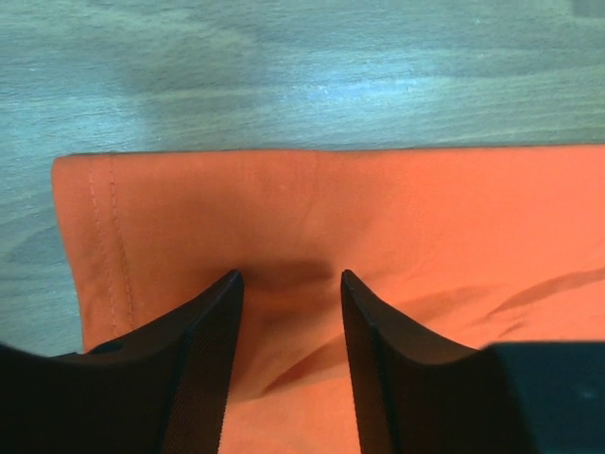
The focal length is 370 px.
**Is the orange cloth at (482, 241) less than 20 centimeters away from the gripper tips or not?**
yes

